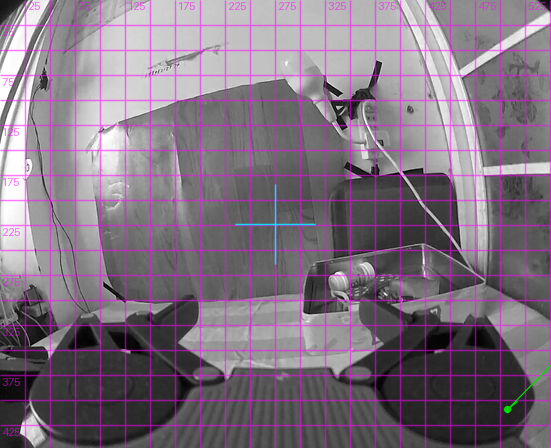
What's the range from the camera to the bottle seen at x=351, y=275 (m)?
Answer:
0.56
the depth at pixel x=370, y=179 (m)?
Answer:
0.61
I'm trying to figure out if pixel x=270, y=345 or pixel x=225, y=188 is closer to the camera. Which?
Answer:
pixel x=270, y=345
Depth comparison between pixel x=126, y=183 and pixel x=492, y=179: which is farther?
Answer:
pixel x=126, y=183
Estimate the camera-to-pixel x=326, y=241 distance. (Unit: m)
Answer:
0.65
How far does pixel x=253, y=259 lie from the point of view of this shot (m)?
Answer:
0.66
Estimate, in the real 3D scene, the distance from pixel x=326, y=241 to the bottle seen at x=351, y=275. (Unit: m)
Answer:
0.12
